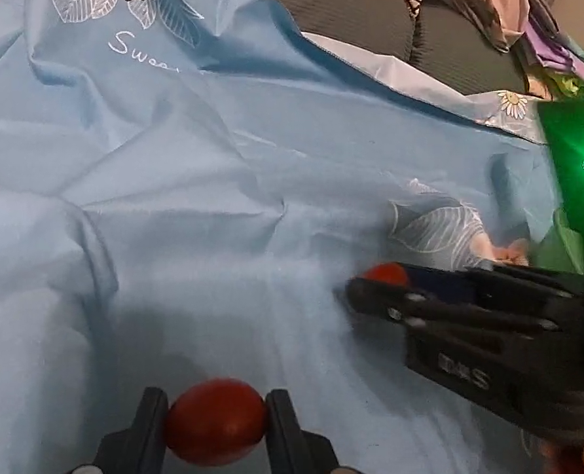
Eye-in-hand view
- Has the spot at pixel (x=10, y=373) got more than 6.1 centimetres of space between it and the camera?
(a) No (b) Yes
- b
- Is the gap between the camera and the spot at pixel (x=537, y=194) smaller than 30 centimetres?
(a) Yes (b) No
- b
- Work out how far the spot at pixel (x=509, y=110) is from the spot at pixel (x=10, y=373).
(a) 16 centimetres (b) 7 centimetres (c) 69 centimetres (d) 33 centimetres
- c
